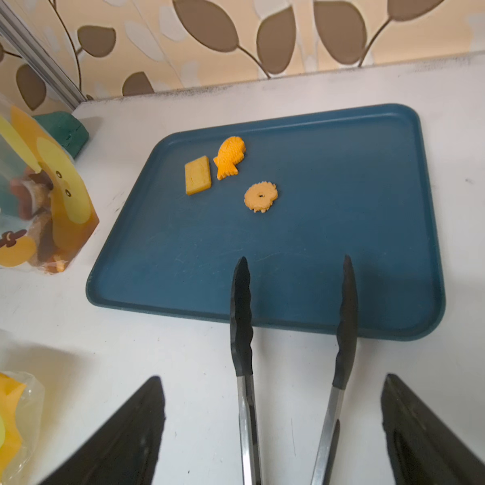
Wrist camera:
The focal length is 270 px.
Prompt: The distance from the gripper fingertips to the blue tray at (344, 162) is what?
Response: 11.2 inches

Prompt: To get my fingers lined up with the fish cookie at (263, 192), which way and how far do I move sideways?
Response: left: 0.3 inches

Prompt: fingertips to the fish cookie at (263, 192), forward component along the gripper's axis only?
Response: 10.1 inches

